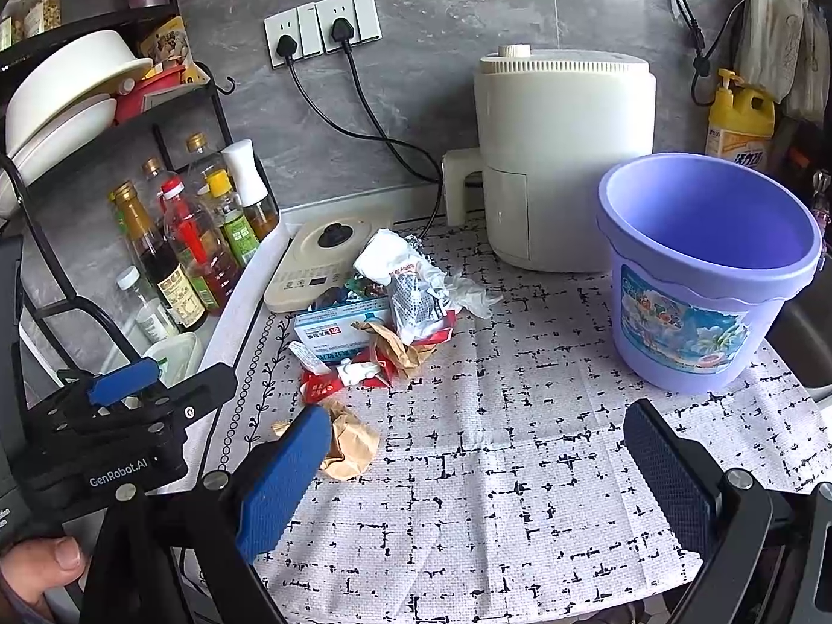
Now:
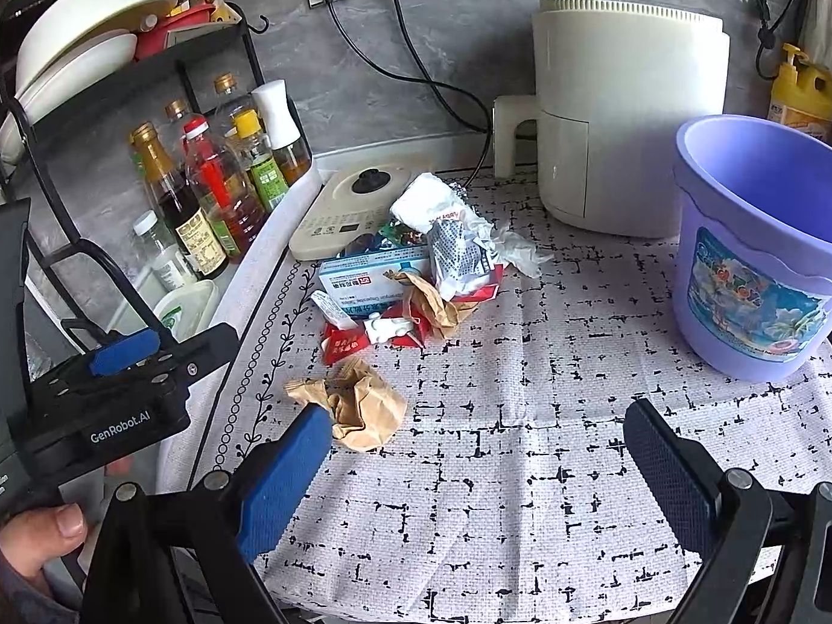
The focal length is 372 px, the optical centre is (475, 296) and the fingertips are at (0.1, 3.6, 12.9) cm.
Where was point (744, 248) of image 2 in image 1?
[657, 281]
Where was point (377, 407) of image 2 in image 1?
[353, 441]
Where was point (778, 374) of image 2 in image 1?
[715, 384]
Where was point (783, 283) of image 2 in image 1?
[698, 307]
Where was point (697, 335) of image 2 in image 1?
[634, 357]
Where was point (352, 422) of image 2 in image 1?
[333, 454]
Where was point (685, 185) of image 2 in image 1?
[605, 231]
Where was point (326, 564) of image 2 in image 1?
[320, 581]
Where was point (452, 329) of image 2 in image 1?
[414, 369]
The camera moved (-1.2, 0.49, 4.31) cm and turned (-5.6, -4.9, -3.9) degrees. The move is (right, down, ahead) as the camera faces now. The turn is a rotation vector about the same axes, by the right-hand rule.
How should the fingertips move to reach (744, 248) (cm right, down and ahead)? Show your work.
Match in image 1: (657, 281)
Lens distortion: too large to triangulate
Depth by eye ≈ 16.9 cm
Right of the camera ≈ 15.2 cm
Down from the camera ≈ -2.7 cm
Offset = (right, down, depth) − fingertips = (15.2, -2.7, 16.9) − (0.1, 3.6, 12.9) = (15.1, -6.3, 4.0) cm
If I closed now, would that point be between the fingertips? no
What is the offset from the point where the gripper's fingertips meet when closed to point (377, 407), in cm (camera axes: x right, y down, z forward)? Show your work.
Match in image 1: (353, 441)
Lens distortion: too large to triangulate
Depth by eye ≈ 25.4 cm
Right of the camera ≈ -7.1 cm
Down from the camera ≈ 8.0 cm
Offset = (right, down, depth) − fingertips = (-7.1, 8.0, 25.4) − (0.1, 3.6, 12.9) = (-7.2, 4.4, 12.5) cm
If I closed now, would that point be between the fingertips? no
